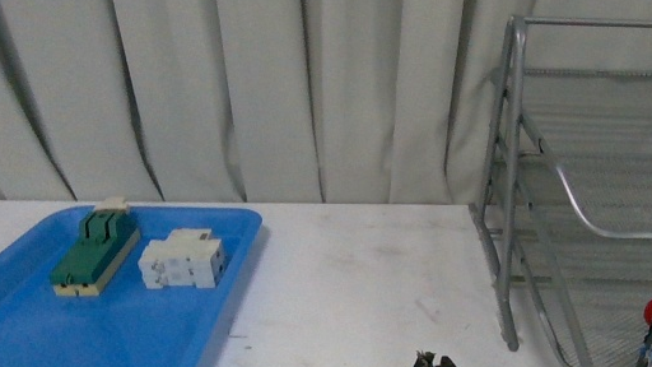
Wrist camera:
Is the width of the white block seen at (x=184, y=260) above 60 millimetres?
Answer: yes
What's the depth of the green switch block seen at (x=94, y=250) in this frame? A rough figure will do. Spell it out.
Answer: five hundred forty-six millimetres
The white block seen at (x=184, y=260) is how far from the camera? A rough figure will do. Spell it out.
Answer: five hundred twenty-one millimetres
